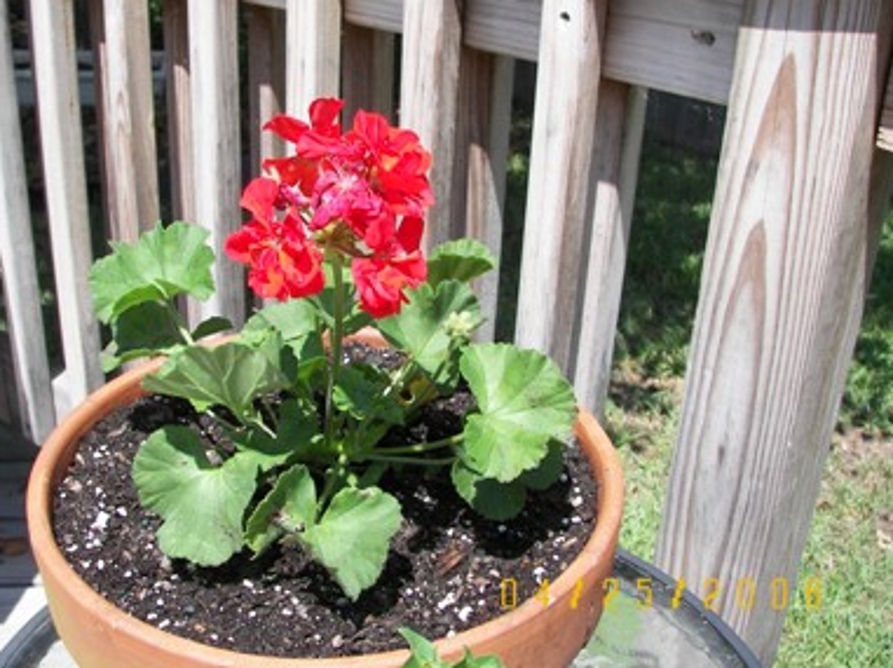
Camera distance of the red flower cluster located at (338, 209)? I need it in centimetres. 83.4
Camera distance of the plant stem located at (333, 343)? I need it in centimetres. 94.0
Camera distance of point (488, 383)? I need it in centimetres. 93.8
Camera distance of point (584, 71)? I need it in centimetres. 104.7
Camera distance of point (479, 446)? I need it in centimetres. 90.3
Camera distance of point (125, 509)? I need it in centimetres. 97.4
